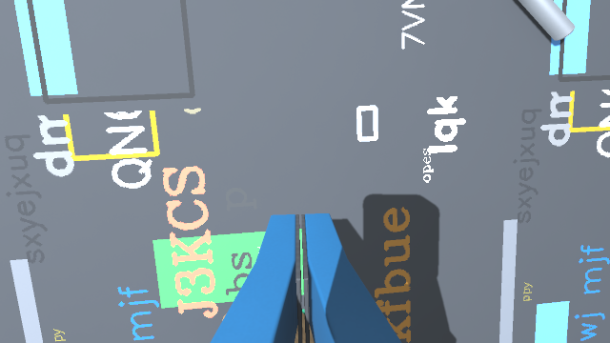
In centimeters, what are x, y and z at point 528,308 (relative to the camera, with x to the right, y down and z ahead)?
(13.0, 7.9, 16.3)

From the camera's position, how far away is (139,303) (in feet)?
0.472

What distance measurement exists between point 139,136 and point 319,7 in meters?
0.106

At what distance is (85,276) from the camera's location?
0.140 m

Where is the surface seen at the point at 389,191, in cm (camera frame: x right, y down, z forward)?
(4.4, 1.1, 14.7)

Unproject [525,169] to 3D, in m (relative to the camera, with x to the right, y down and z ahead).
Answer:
(0.119, -0.001, 0.152)

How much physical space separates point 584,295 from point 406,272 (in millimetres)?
111

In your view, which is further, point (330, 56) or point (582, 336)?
point (582, 336)

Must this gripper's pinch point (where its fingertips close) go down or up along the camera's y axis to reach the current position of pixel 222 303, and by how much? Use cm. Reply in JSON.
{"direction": "down", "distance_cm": 4.3}

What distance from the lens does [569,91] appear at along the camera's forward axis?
149 mm

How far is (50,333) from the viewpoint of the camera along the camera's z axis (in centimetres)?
14.2

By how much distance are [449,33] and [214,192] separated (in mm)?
141

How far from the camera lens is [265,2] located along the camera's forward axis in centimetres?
13.1

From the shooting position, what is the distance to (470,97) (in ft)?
0.475

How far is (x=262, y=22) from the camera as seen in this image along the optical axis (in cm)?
13.2

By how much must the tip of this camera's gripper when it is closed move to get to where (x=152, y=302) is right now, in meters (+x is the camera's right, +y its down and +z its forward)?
(-0.077, 0.041, 0.040)

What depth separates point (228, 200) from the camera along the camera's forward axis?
5.56 inches

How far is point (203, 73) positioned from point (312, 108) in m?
0.054

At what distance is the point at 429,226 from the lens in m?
0.152

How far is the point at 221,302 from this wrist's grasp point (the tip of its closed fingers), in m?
0.074

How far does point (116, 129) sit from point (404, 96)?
0.141 metres

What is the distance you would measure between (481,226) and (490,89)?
7.3 centimetres

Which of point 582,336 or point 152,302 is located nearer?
point 152,302

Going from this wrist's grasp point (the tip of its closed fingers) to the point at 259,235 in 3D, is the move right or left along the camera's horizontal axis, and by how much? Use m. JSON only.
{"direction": "left", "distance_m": 0.022}
